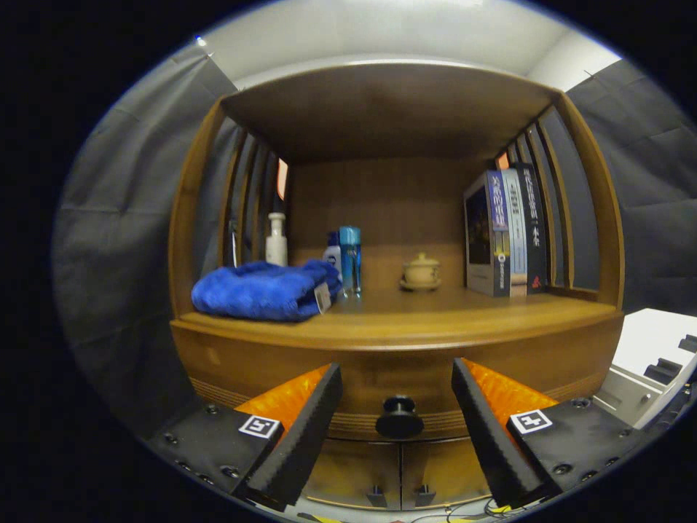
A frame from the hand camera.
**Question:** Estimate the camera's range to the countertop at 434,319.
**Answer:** about 24.3 centimetres

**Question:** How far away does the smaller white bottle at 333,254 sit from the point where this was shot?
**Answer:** about 50.8 centimetres

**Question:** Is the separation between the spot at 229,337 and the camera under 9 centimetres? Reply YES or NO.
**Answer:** NO

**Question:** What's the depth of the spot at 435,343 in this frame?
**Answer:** about 17.9 centimetres

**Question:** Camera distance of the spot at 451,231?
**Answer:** about 55.2 centimetres

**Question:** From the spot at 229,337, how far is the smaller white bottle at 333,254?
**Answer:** about 32.6 centimetres

